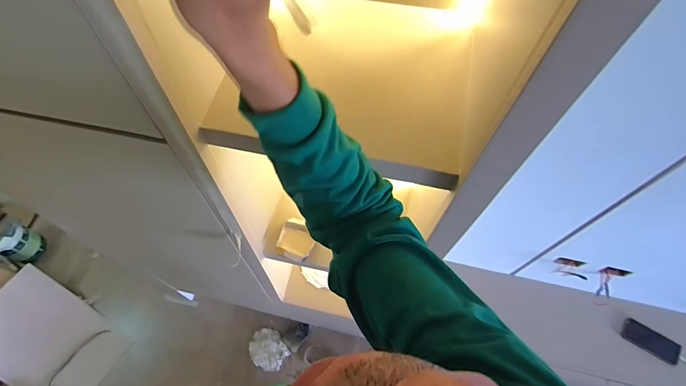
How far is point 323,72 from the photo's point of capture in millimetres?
643

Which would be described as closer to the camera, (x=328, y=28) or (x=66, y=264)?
(x=328, y=28)

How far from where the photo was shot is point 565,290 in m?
1.375

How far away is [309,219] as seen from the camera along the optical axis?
1.305ft

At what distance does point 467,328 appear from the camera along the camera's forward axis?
0.278 meters

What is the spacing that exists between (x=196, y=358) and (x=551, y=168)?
1607 millimetres

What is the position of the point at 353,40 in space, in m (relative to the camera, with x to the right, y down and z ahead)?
(0.014, -0.247, 0.611)

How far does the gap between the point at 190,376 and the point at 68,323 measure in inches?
25.44

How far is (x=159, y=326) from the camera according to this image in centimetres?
163.3

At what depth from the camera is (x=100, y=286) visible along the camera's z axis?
1.724 meters

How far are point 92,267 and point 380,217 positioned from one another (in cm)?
189.6

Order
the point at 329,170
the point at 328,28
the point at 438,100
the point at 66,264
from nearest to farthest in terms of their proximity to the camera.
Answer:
the point at 329,170 < the point at 438,100 < the point at 328,28 < the point at 66,264

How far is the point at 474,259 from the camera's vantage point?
1.452 metres

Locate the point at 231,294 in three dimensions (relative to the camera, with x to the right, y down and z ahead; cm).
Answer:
(-52.8, 47.7, 169.6)

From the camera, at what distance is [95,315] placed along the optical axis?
170.7cm

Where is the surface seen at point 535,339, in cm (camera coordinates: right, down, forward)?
(73.4, 56.5, 146.0)

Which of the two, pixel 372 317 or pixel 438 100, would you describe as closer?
pixel 372 317

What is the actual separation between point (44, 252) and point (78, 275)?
25.9 cm

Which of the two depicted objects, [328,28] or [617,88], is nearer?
[328,28]

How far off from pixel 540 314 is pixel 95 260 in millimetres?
1953

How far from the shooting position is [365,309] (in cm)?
35.5

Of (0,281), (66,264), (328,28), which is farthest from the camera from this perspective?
(66,264)

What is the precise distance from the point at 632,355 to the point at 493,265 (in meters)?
0.525
